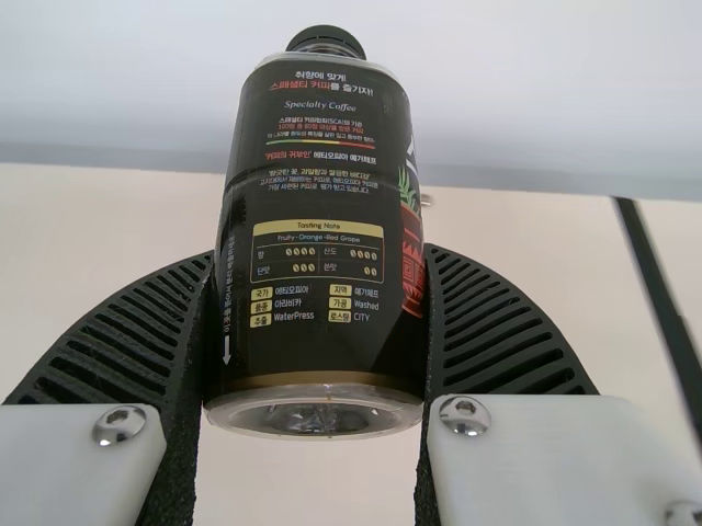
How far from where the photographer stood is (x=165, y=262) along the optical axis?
338 millimetres

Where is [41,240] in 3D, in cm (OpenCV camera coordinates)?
(-26.0, -1.8, 35.6)

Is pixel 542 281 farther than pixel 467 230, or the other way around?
pixel 467 230

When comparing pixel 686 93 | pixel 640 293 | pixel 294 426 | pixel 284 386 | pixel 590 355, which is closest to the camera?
pixel 284 386

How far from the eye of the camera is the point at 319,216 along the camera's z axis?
0.327 ft

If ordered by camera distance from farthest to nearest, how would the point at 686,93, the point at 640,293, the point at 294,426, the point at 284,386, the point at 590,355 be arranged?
the point at 686,93 → the point at 640,293 → the point at 590,355 → the point at 294,426 → the point at 284,386

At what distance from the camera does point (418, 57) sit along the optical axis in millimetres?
338

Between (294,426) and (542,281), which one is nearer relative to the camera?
(294,426)

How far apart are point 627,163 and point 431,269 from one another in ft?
1.252

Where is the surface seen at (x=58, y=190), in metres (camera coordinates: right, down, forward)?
(-0.270, -0.067, 0.392)

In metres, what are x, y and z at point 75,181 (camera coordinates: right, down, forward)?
(-0.259, -0.076, 0.399)

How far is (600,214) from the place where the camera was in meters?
0.348

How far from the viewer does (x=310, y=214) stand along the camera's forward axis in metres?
0.100

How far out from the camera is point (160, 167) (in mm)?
439

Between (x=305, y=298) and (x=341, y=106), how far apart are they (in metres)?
0.053

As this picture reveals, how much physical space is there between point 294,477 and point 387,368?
0.608 feet

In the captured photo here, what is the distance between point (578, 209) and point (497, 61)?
0.136 meters

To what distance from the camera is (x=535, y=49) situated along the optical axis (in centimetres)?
32.6

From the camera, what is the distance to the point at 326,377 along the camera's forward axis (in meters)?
0.087

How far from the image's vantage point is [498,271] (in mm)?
319

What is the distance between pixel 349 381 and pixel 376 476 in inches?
7.17

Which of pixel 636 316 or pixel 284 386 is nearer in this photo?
pixel 284 386
